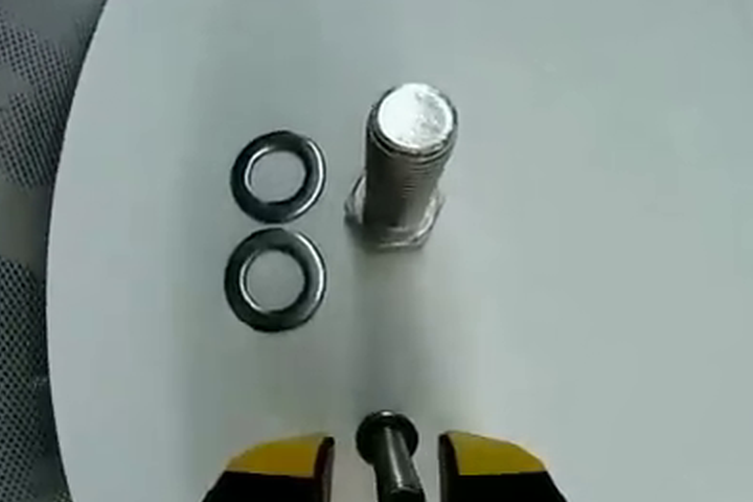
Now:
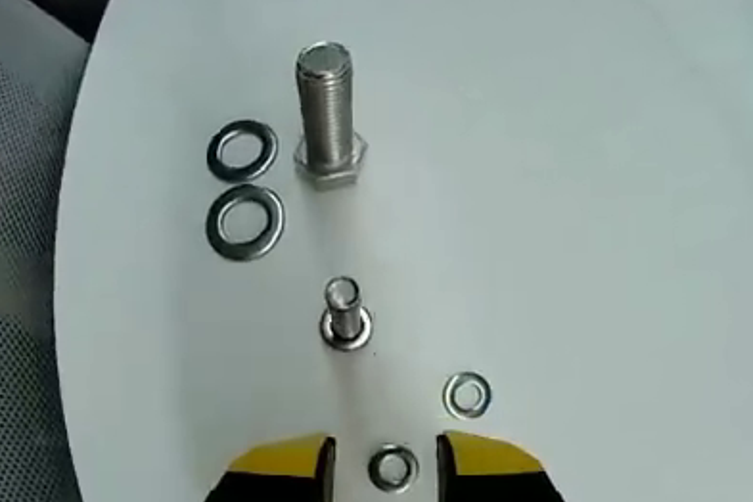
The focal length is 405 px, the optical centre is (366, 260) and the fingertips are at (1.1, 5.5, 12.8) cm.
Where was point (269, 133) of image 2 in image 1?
[314, 154]
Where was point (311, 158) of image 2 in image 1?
[369, 217]
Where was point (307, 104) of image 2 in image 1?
[377, 168]
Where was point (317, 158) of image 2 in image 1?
[378, 220]
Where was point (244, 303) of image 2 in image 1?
[262, 356]
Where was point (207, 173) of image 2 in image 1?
[230, 202]
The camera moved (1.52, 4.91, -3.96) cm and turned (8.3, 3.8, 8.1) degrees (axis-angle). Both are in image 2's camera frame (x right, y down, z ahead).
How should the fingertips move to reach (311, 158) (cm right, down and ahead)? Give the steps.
Match in image 1: (369, 217)
Lens distortion: small
With the camera's turn undone = (369, 217) rotated by (-8.3, -3.8, -8.1) degrees = (340, 278)
Parallax in y = 278 - 158 = 120 px
Pixels from centre = 278 - 260 = 18 px
Depth = (focal length * move down - pixels from centre * move ahead) / parallax = (405 * 4.91 - 18 * (-3.96)) / 120 = (1988.55 - (-71.28)) / 120 = 2059.83 / 120 = 17.2 cm
Right of the camera ~ -2.4 cm
Down from the camera ~ -4.5 cm
Offset = (right, down, depth) - fingertips = (-2.4, -4.5, 17.2) - (1.1, 5.5, 12.8) = (-3.5, -10.0, 4.4) cm
Would closing now pinch that exact spot? no
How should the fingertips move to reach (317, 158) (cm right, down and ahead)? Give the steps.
Match in image 1: (378, 220)
Lens distortion: small
With the camera's turn undone = (378, 220) rotated by (-8.3, -3.8, -8.1) degrees = (350, 279)
Parallax in y = 279 - 158 = 121 px
Pixels from centre = 279 - 260 = 19 px
Depth = (focal length * move down - pixels from centre * move ahead) / parallax = (405 * 4.91 - 19 * (-3.96)) / 121 = (1988.55 - (-75.24)) / 121 = 2063.79 / 121 = 17.1 cm
Right of the camera = (x - centre x) * depth / focal length = (317 - 366) * 17.1 / 405 = -2.1 cm
Down from the camera = (y - centre y) * depth / focal length = (158 - 260) * 17.1 / 405 = -4.3 cm
Offset = (right, down, depth) - fingertips = (-2.1, -4.3, 17.1) - (1.1, 5.5, 12.8) = (-3.2, -9.8, 4.3) cm
Would closing now pinch that exact spot? no
